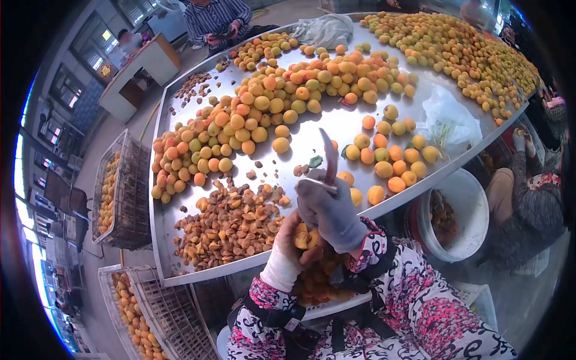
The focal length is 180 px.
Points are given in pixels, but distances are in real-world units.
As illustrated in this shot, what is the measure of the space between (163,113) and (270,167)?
0.731m

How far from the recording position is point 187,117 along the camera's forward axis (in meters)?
0.687

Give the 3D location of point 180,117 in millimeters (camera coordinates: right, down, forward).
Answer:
(-542, -316, 702)

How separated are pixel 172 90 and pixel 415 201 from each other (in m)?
1.352

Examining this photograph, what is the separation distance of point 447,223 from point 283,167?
718mm

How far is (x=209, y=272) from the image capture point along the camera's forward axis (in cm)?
39.0

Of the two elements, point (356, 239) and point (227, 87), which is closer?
point (356, 239)

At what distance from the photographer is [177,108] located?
738 mm

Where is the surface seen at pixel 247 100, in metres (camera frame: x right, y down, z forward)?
(-0.142, -0.243, 0.483)

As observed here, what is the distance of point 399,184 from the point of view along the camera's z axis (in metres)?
0.395

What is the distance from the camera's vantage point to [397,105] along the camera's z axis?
0.539 m

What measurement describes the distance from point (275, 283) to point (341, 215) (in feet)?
0.592

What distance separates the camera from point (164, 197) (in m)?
0.527

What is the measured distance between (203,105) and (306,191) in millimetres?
763

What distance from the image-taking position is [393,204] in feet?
1.193

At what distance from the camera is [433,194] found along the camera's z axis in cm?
61.9

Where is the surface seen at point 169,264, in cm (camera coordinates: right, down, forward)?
(-42.2, 26.9, 46.6)

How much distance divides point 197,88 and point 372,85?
80.5cm

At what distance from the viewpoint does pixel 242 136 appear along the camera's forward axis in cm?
50.8
